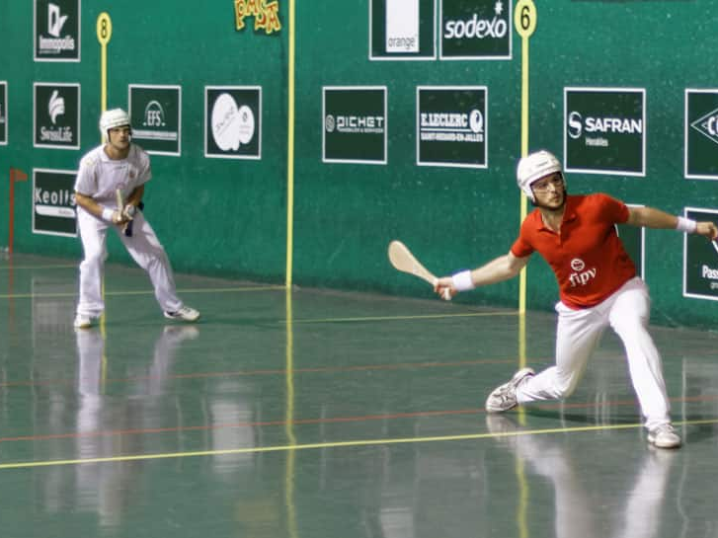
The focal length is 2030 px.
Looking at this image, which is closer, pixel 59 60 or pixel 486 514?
pixel 486 514

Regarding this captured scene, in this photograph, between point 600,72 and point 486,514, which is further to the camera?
point 600,72

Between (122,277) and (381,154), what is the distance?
3249 mm

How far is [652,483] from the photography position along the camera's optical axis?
8.97 m

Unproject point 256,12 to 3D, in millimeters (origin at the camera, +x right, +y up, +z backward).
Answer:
(-947, 2367, -18702)

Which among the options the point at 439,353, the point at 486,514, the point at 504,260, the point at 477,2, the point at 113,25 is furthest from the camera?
the point at 113,25

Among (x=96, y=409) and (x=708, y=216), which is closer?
(x=96, y=409)

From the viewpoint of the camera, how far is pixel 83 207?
15.3 metres

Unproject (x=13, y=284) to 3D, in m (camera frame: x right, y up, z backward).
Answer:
(-3.18, -0.15, -18.68)

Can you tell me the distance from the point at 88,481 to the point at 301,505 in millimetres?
1135

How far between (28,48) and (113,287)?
14.5ft

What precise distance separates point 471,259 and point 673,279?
221cm

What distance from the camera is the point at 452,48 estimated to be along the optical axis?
55.6 feet

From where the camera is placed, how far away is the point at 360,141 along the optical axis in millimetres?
17892

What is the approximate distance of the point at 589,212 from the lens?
10.3 meters

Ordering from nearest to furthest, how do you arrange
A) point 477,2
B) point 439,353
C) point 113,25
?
1. point 439,353
2. point 477,2
3. point 113,25

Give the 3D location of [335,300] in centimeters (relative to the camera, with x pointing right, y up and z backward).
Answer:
(-20, -27, -1744)

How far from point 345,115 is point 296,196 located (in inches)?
39.6

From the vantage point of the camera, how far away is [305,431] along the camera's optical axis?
34.4 ft

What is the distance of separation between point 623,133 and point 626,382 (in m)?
3.60

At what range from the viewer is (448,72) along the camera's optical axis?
16991 millimetres

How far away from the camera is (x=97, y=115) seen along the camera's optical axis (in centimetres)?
2080

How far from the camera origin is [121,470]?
9.34 meters
